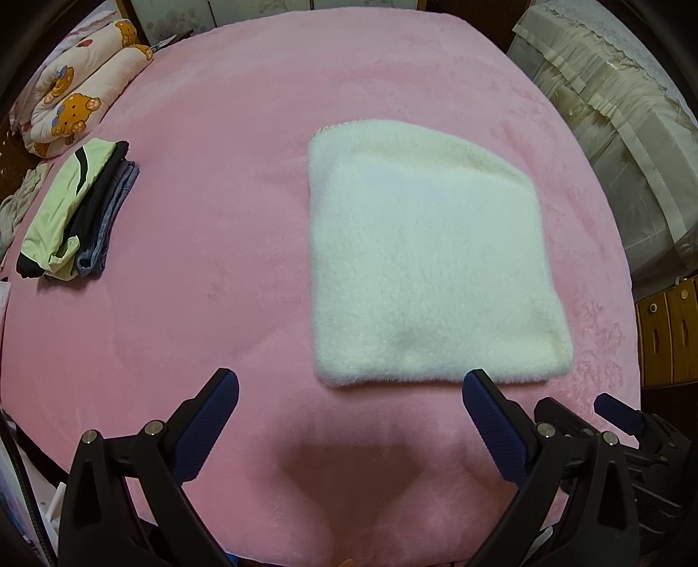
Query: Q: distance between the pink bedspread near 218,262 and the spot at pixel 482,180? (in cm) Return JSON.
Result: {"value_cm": 35.6}
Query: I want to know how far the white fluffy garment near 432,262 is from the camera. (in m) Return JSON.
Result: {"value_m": 0.277}
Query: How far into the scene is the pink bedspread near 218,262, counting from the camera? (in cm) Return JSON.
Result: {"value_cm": 29.4}
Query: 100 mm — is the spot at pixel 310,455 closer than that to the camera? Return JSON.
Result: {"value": false}
